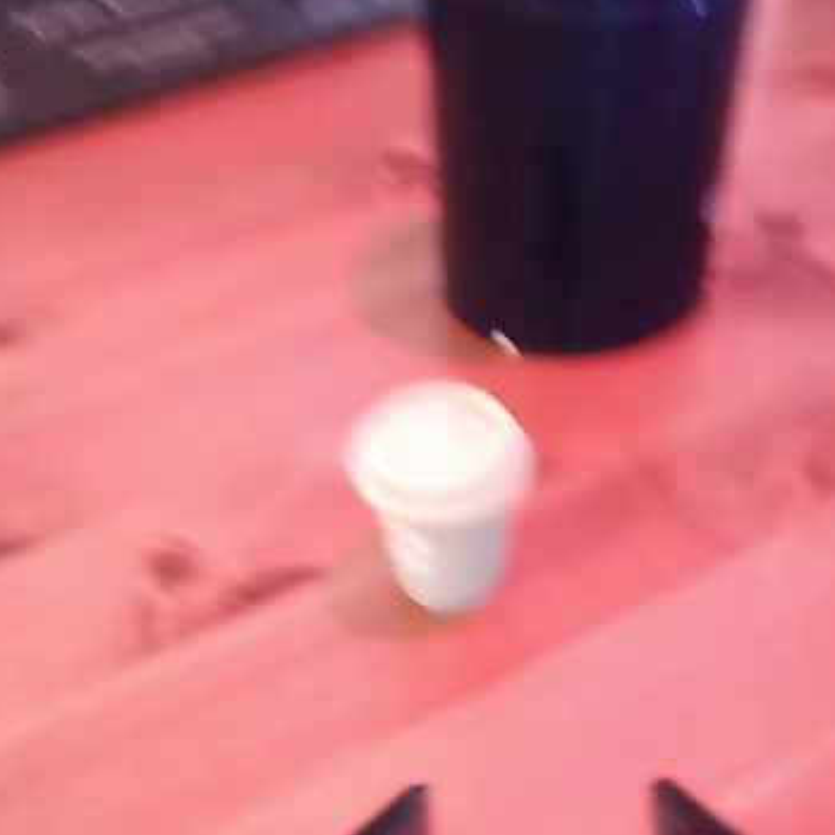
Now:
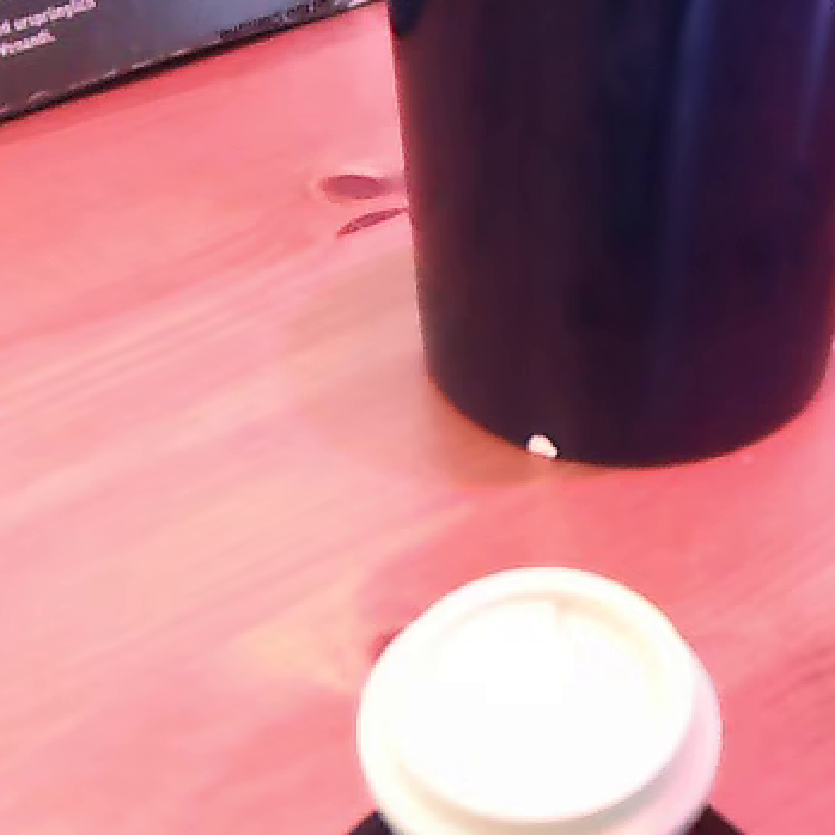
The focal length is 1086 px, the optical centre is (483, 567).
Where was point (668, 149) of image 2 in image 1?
[571, 159]
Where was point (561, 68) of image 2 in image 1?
[509, 110]
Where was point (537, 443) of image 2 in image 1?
[497, 335]
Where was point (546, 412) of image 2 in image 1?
[506, 318]
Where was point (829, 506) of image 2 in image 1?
[676, 386]
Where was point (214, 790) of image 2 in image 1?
[288, 513]
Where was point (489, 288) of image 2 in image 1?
[472, 236]
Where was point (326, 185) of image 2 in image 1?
[383, 157]
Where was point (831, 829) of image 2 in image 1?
[628, 551]
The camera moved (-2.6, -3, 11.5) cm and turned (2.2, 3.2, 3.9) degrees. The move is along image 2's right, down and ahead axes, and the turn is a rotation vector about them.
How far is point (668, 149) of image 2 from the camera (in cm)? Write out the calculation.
In image 1: (571, 159)
Lens distortion: small
With the camera's turn undone = (571, 159) rotated by (-2.2, -3.2, -3.9) degrees = (483, 204)
Parallax in x = 483 - 668 = -185 px
Pixels from centre = 483 - 483 = 0 px
Depth = (focal length * move right - pixels from centre * move ahead) / parallax = (1086 * (-2.6) - 0 * 11.5) / (-185) = (-2823.6 - 0) / (-185) = -2823.6 / (-185) = 15.3 cm
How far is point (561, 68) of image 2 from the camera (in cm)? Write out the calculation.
In image 1: (509, 110)
Lens distortion: small
With the camera's turn undone = (509, 110) rotated by (-2.2, -3.2, -3.9) degrees = (419, 159)
Parallax in x = 419 - 561 = -142 px
Pixels from centre = 419 - 483 = -64 px
Depth = (focal length * move right - pixels from centre * move ahead) / parallax = (1086 * (-2.6) - (-64) * 11.5) / (-142) = (-2823.6 - (-736)) / (-142) = -2087.6 / (-142) = 14.7 cm
